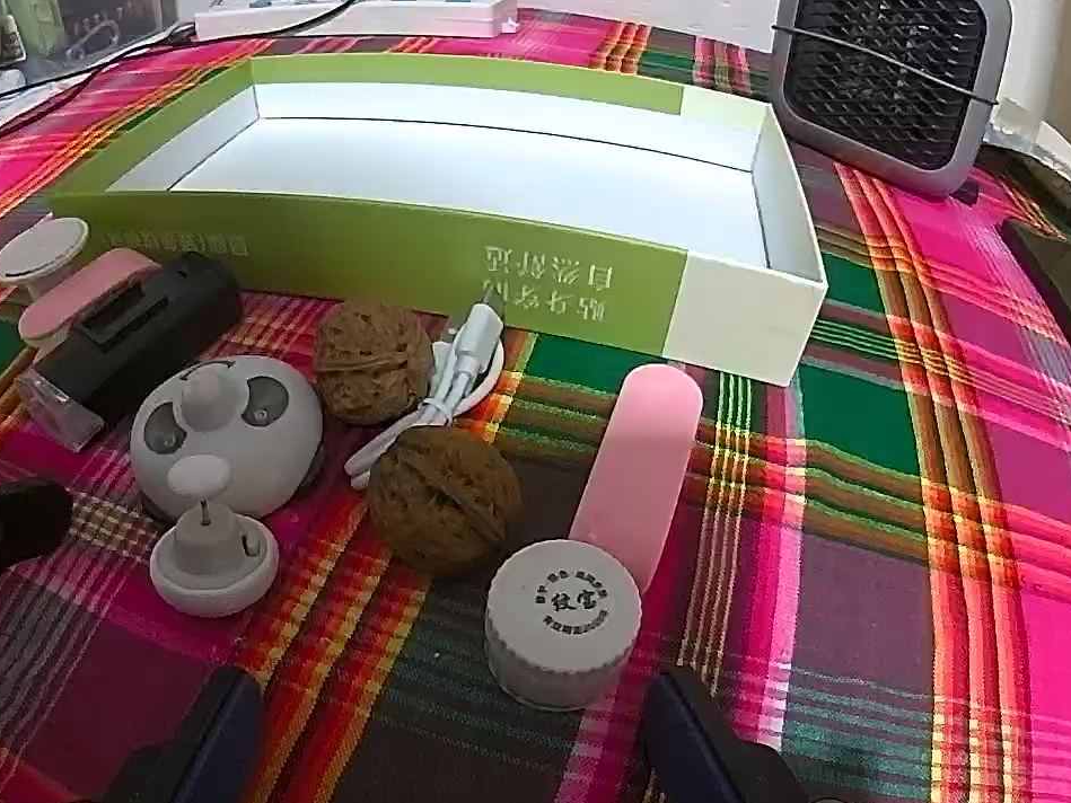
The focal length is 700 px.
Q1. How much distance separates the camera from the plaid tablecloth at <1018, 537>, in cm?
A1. It's roughly 14.2 cm from the lens.

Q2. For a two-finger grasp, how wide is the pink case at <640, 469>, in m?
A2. I'd estimate 0.018 m.

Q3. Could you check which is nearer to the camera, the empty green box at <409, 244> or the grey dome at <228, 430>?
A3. Closer: the grey dome

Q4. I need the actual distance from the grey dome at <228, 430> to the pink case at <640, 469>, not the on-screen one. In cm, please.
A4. Around 8.6 cm, point to point.

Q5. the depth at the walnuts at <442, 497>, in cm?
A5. Close to 12.9 cm.

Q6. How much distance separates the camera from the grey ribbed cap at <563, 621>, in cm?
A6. Its depth is about 11.5 cm.

